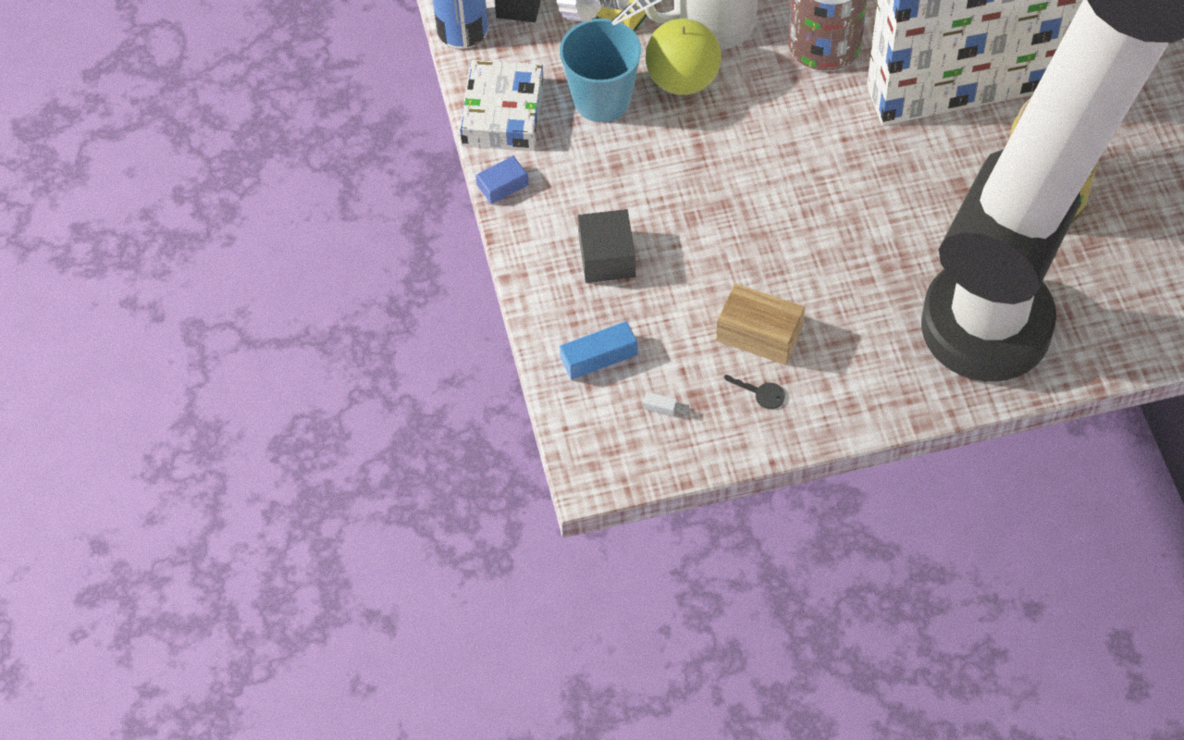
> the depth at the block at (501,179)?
213 cm
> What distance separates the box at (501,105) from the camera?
216 cm
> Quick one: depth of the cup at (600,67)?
220 cm
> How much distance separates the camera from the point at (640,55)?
213 cm
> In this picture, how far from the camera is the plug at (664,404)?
200 cm
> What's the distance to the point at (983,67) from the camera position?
213 cm
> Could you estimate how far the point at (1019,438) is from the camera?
292 cm
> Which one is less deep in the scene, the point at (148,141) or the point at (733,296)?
the point at (733,296)
